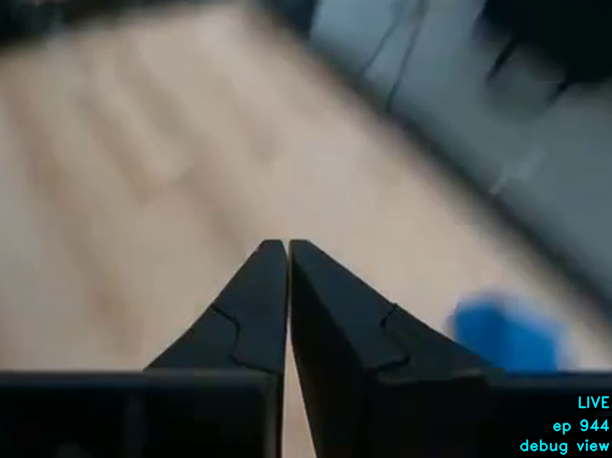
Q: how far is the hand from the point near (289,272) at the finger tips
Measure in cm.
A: about 2.1 centimeters
